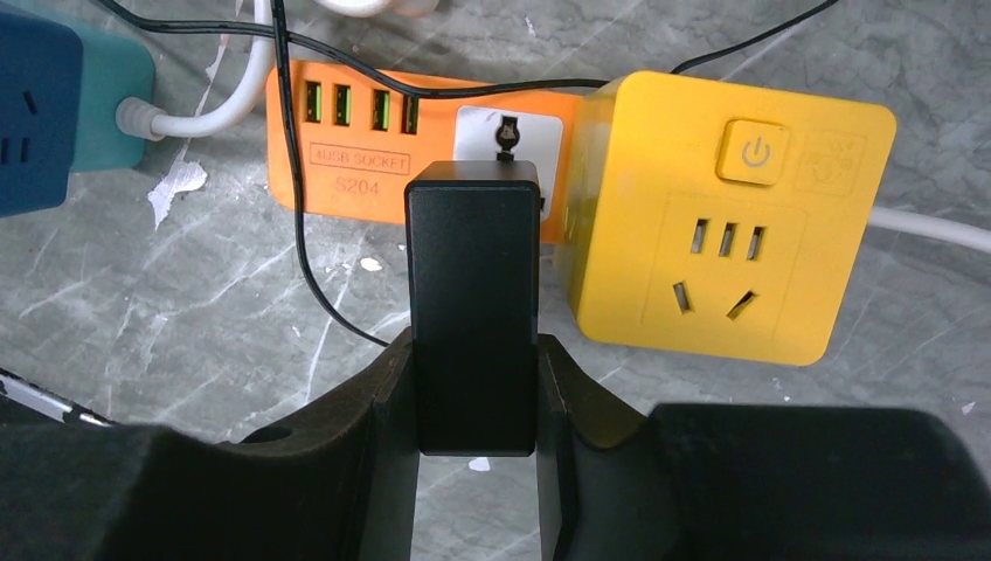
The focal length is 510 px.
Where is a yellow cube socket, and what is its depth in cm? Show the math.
Pixel: (723, 172)
Edges: (701, 353), (741, 85)
Apparent span = sqrt((741 - 701)^2 + (353 - 85)^2) = 271 px
Actual span ≈ 5.8 cm
Distance from the camera = focal length * actual span / apparent span = 510 * 5.8 / 271 = 10.9 cm
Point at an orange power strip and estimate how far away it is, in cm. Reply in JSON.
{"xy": [376, 133], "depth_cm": 16.2}
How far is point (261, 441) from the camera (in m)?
0.070
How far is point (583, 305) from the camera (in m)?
0.116
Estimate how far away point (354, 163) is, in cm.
16.5
